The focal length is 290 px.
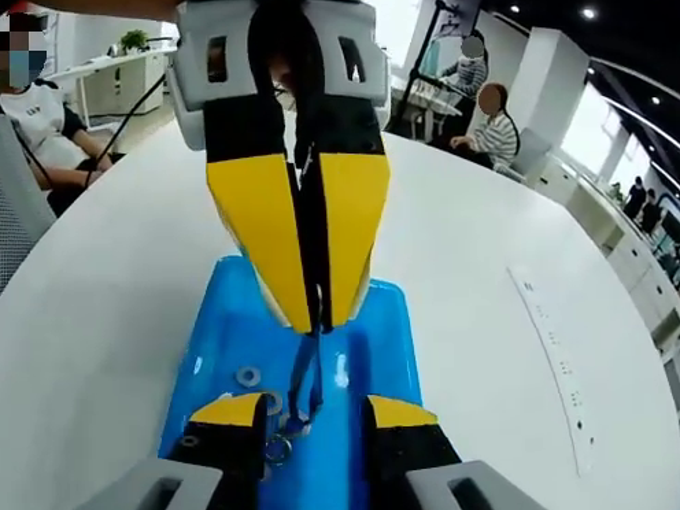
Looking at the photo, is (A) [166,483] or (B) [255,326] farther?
(B) [255,326]

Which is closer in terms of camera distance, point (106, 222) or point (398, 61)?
point (106, 222)

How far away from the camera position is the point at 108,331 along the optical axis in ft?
0.508

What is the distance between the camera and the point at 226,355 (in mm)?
173

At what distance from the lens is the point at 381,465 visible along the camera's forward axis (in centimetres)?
6.1

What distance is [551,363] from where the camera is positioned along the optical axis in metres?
0.244

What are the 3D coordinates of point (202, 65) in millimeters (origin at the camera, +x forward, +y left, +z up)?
(70, 42, 62)

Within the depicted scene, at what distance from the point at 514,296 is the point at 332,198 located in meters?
0.334

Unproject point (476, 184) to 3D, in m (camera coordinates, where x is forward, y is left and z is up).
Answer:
(0.583, -0.305, 0.158)

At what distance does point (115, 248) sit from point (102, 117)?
3.751m

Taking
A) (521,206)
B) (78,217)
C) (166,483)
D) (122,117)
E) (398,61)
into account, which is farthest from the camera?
(398,61)

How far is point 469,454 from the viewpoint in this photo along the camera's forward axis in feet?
0.522

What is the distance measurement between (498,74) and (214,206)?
4535mm

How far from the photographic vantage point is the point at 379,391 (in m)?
0.171

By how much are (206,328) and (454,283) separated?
0.254 metres

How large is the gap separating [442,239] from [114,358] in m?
0.368

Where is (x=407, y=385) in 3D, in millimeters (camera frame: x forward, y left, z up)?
(143, -38, -70)

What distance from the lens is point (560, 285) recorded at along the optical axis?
0.376 meters

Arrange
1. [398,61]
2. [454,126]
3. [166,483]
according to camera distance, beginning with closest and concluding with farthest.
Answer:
[166,483] < [454,126] < [398,61]

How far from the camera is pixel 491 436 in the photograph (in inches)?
6.78

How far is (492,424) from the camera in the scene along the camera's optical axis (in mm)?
181

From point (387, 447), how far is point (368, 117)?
0.322ft
